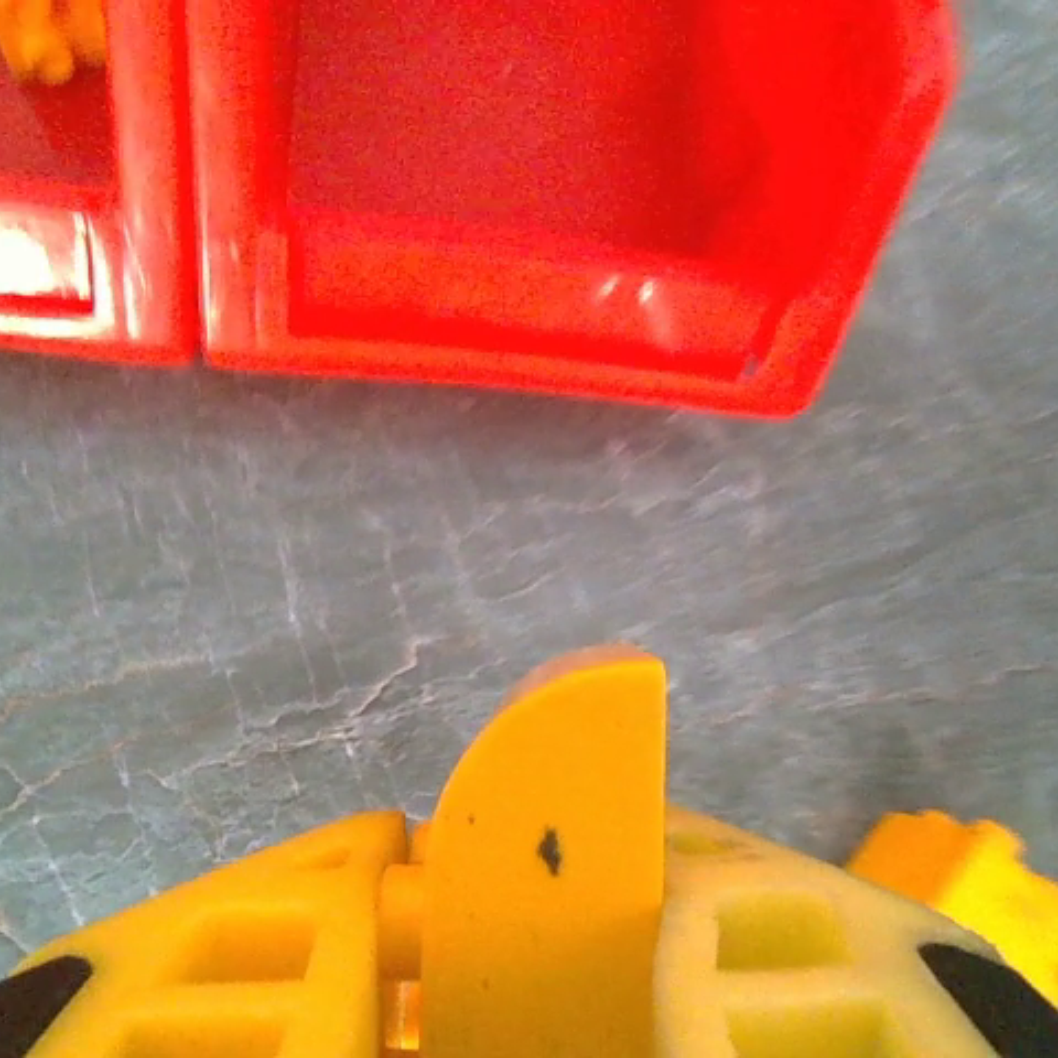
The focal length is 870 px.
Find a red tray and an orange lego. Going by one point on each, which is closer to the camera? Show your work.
Red tray: at (629, 199), depth ~ 21.0 cm
Orange lego: at (929, 858), depth ~ 17.5 cm
Depths: 17.5 < 21.0
Answer: orange lego
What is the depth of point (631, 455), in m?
0.201
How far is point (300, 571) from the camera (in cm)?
17.9
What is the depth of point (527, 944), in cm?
6.7
